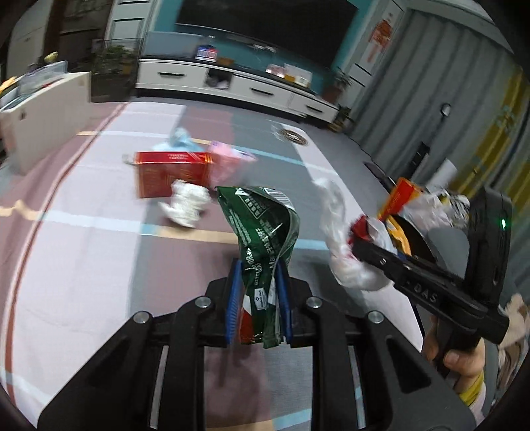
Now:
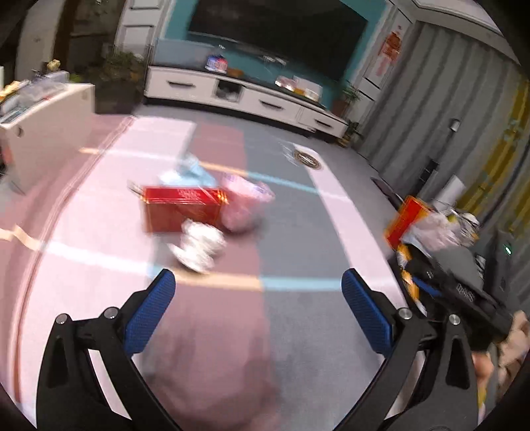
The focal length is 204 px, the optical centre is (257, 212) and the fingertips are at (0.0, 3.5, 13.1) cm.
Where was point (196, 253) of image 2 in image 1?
[184, 209]
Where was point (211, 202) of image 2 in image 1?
[198, 162]
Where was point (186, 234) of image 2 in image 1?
[175, 194]
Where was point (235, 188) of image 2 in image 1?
[221, 151]
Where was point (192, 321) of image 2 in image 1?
[179, 272]
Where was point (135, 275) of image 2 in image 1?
[128, 233]
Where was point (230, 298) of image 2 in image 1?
[215, 250]
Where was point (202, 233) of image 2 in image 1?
[190, 191]
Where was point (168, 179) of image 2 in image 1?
[159, 148]
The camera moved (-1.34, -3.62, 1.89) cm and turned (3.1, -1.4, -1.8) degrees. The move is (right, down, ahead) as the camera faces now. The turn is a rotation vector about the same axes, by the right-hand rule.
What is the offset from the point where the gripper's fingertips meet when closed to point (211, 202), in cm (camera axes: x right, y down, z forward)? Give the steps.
Match in image 1: (198, 162)
Lens distortion: too large to triangulate
Depth ≈ 21.5 cm
Right of the camera = (x − centre x) × depth ÷ focal length = (211 − 257) × 21.5 ÷ 204 = -4.8 cm
Down from the camera = (y − centre y) × depth ÷ focal length = (202 − 212) × 21.5 ÷ 204 = -1.1 cm
Offset = (right, down, depth) − fingertips = (-4.8, -1.1, 21.5) − (0.0, 3.5, 13.1) = (-4.8, -4.6, 8.4) cm
Between the fingers? no
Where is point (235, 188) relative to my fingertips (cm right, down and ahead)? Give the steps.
Match in image 1: (221, 151)
Lens distortion: too large to triangulate
Depth ≈ 22.8 cm
Right of the camera = (x − centre x) × depth ÷ focal length = (235 − 257) × 22.8 ÷ 204 = -2.5 cm
Down from the camera = (y − centre y) × depth ÷ focal length = (188 − 212) × 22.8 ÷ 204 = -2.7 cm
Offset = (right, down, depth) − fingertips = (-2.5, -2.7, 22.8) − (0.0, 3.5, 13.1) = (-2.5, -6.2, 9.7) cm
Between the fingers? no
